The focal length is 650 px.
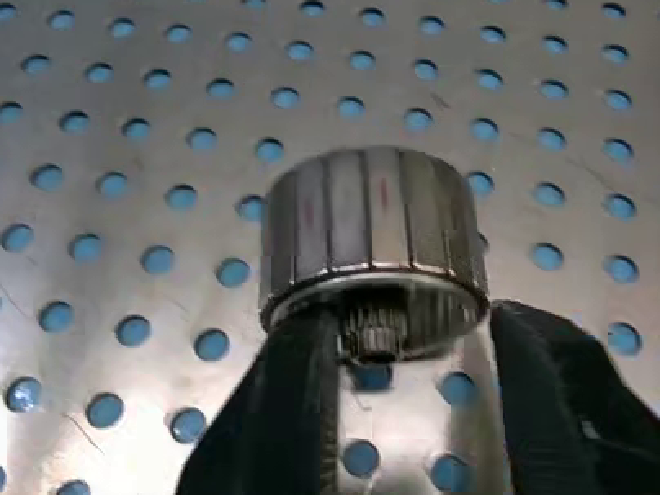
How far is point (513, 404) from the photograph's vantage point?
8.7cm

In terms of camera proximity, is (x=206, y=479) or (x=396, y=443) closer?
(x=206, y=479)

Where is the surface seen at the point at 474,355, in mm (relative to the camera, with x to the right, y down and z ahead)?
(28, 21, 125)

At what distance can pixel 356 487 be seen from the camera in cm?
11.4

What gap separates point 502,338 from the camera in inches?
3.63

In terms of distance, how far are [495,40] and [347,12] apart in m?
0.039

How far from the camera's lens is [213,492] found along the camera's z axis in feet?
0.207

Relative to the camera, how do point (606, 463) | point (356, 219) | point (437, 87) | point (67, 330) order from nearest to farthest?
point (606, 463)
point (356, 219)
point (67, 330)
point (437, 87)

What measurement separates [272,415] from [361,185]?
0.045m

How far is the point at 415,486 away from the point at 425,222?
0.048 metres

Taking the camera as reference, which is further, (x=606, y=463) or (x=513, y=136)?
(x=513, y=136)

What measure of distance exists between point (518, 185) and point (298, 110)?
0.054 meters

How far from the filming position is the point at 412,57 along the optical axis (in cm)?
16.1

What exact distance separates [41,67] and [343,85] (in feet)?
0.244

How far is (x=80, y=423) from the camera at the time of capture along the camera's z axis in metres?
0.118

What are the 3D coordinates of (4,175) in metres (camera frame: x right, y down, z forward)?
(-0.073, -0.016, 0.144)

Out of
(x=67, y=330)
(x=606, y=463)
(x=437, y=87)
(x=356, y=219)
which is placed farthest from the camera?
(x=437, y=87)

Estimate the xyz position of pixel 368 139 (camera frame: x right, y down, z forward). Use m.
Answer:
(0.009, -0.025, 0.149)

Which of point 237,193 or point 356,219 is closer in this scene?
point 356,219

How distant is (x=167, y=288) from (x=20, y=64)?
2.92 inches

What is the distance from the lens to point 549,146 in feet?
0.493

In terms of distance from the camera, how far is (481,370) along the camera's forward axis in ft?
0.406

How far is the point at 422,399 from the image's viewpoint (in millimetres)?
121
